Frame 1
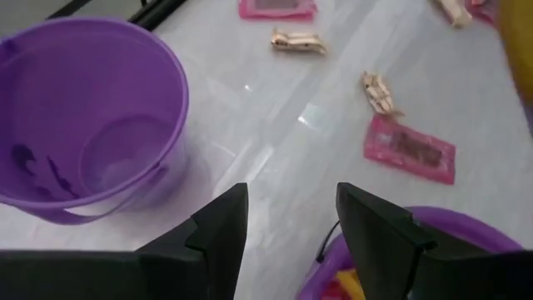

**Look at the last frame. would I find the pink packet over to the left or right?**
right

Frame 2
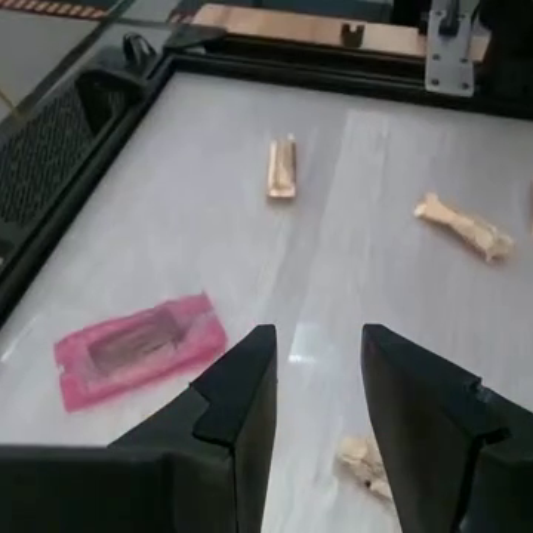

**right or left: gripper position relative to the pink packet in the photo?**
right

